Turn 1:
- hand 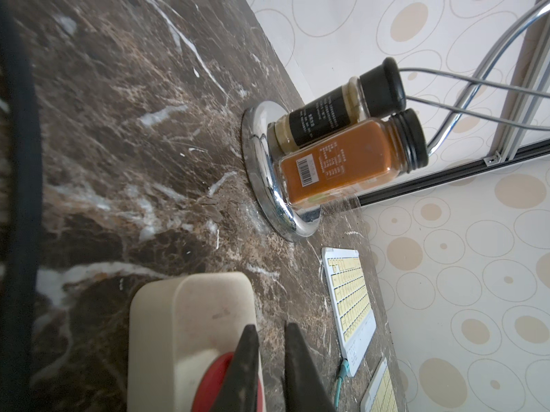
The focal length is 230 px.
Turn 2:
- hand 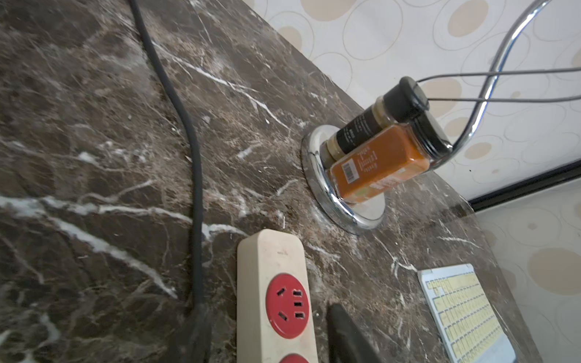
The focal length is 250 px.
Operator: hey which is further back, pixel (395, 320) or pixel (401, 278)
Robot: Pixel (401, 278).
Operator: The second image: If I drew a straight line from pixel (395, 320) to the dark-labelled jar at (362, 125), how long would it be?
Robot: 20.9 cm.
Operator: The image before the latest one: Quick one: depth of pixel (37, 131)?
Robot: 7.6 cm.
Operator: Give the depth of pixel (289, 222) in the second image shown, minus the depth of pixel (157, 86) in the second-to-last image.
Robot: 11.0 cm.
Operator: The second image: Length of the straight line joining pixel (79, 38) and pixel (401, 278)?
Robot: 41.7 cm.
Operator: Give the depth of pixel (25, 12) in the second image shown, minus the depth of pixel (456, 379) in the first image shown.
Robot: -47.5 cm.
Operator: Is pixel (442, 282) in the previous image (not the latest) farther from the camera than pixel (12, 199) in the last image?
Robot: Yes.
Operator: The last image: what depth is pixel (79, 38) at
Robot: 17.5 cm.
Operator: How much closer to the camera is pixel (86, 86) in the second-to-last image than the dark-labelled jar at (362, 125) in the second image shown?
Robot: 17.9 cm.
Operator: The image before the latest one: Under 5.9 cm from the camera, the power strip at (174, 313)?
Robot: No.
